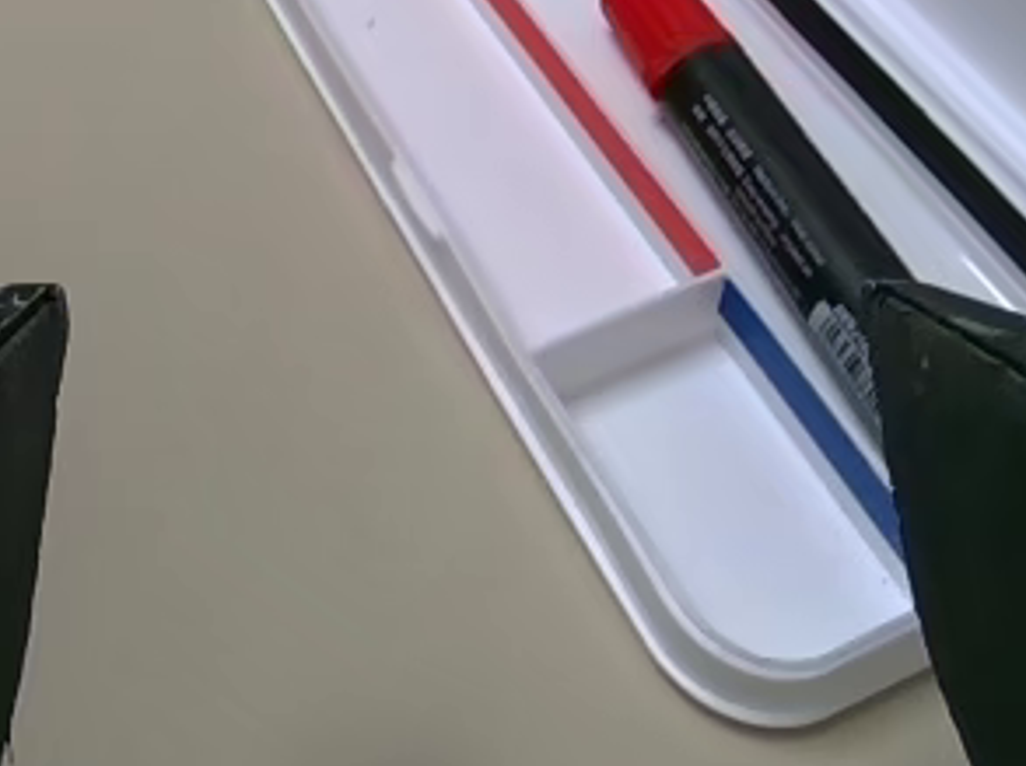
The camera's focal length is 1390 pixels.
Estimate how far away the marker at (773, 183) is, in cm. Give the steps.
Physical size ≈ 1.7 cm
Opposite edges: (731, 211), (819, 154)
Size in the image = √((819 - 731)² + (211 - 154)²) = 105 px
Distance from the camera = focal length × physical size / size in the image = 1390 × 1.7 / 105 = 22.5 cm
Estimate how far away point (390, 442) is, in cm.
21.9
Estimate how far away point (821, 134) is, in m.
0.242
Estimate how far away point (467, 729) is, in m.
0.190
